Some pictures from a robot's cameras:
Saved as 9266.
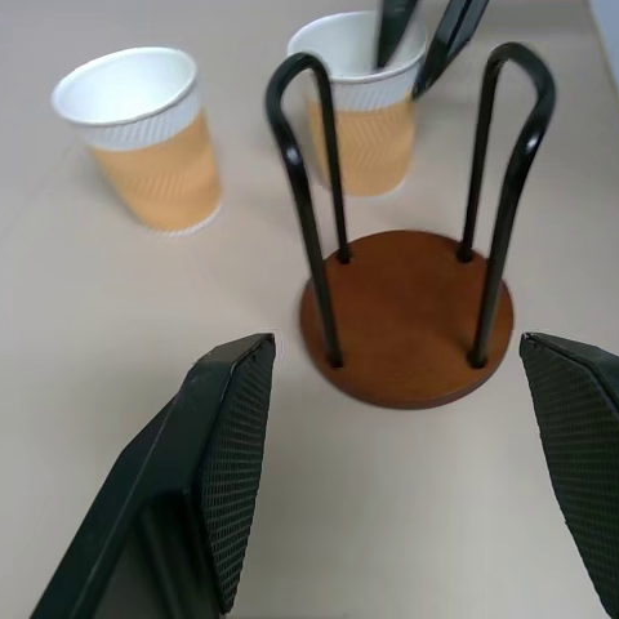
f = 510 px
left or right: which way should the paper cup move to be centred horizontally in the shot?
right
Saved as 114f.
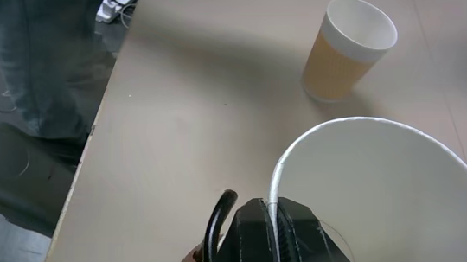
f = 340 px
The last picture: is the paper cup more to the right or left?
right
